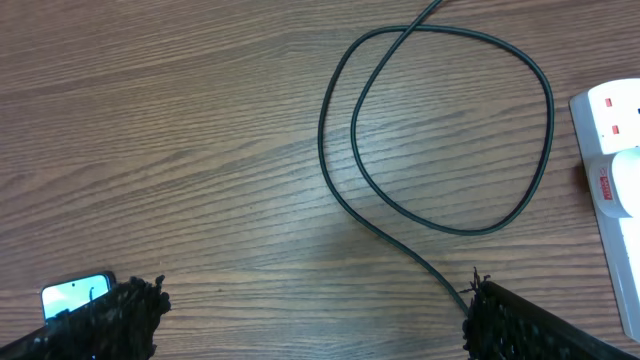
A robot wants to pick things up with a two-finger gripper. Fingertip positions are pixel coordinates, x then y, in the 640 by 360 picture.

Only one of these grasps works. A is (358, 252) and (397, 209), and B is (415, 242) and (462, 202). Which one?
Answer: A

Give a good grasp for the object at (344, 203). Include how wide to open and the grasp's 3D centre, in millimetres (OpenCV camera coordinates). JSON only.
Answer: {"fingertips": [[376, 248], [397, 223]], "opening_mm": 28, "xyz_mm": [61, 51, 284]}

